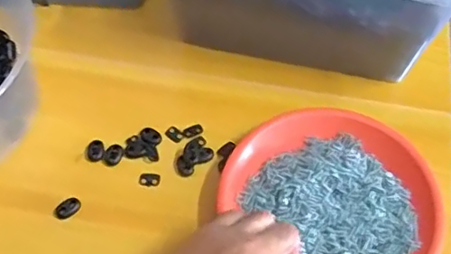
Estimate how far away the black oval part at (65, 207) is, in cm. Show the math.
Edges: (55, 217), (79, 200)
Actual span ≈ 2.6 cm
Span in pixels = √((79 - 55)² + (217 - 200)²) = 29 px
Focal length ≈ 530 px
Distance = focal length × actual span / span in pixels = 530 × 2.6 / 29 = 47.5 cm
